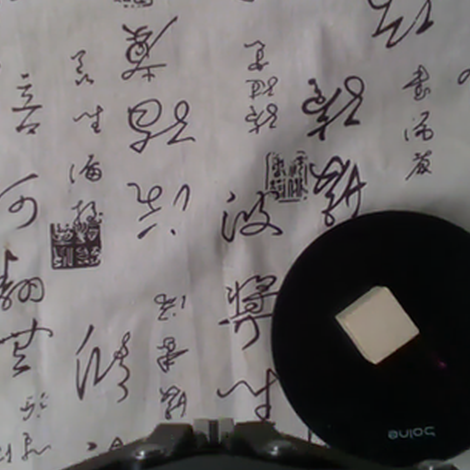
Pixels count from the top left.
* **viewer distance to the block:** 38.1 cm.
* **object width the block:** 3.2 cm.
